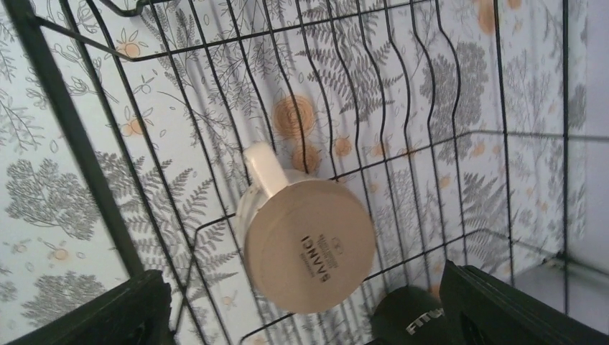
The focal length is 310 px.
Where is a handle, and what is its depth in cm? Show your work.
Position in the image: (265, 169)
Edges: (251, 145), (276, 192)
Size in pixels = sqrt((276 - 251)^2 + (192 - 145)^2) = 53 px
True size ≈ 3.5 cm
Depth = focal length * true size / size in pixels = 310 * 3.5 / 53 = 20.5 cm
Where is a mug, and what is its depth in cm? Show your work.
Position in the image: (305, 228)
Edges: (261, 293), (324, 180)
Size in pixels = sqrt((324 - 261)^2 + (293 - 180)^2) = 129 px
True size ≈ 8.2 cm
Depth = focal length * true size / size in pixels = 310 * 8.2 / 129 = 19.7 cm
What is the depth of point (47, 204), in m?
0.237
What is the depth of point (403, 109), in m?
0.318
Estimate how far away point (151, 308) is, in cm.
8.5
